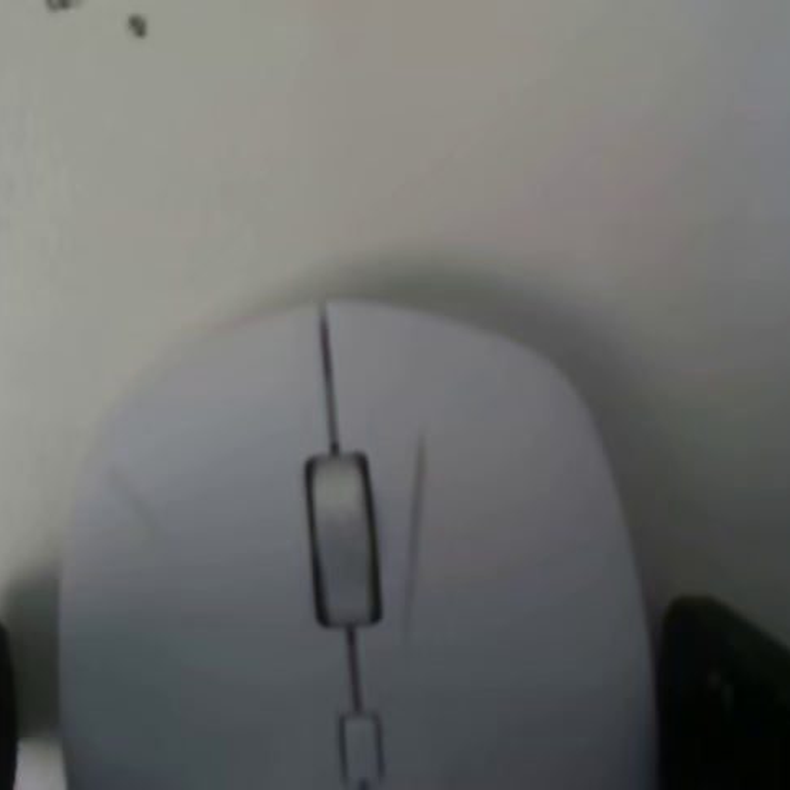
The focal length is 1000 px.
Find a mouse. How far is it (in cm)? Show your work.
Location: (349, 571)
Endpoints: (66, 545), (629, 545)
Apparent size = 629 - 66 = 563 px
True size ≈ 5.7 cm
Depth = focal length · true size / apparent size = 1000 · 5.7 / 563 = 10.1 cm
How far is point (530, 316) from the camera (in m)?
0.116
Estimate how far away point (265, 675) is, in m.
0.095
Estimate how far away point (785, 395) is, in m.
0.117
